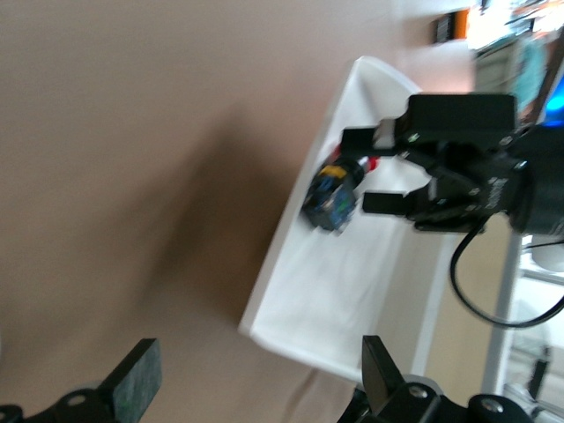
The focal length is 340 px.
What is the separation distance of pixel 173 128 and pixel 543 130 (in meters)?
0.307

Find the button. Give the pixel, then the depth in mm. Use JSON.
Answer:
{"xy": [332, 195], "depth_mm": 272}

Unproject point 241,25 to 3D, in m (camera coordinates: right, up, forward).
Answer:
(-0.049, 0.212, 0.379)

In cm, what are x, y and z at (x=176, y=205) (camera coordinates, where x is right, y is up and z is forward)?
(-11.1, 1.0, 34.9)

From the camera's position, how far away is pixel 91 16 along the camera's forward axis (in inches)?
10.27

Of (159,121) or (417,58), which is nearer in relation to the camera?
(159,121)

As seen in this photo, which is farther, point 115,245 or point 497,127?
point 115,245

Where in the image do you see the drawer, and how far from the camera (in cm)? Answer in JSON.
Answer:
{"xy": [334, 300], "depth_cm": 34.0}

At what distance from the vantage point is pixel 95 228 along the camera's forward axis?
288 mm

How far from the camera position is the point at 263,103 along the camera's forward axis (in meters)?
0.428

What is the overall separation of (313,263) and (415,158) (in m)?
0.125

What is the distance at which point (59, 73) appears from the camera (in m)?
0.250

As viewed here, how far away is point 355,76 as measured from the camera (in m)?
0.323

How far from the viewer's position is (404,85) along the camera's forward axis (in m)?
0.347

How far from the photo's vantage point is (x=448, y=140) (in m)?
0.232

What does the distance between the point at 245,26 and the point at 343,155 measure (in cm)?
21.8

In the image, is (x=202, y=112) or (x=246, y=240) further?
(x=246, y=240)

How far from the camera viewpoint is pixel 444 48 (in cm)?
102.1

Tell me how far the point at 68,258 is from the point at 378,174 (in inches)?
12.34
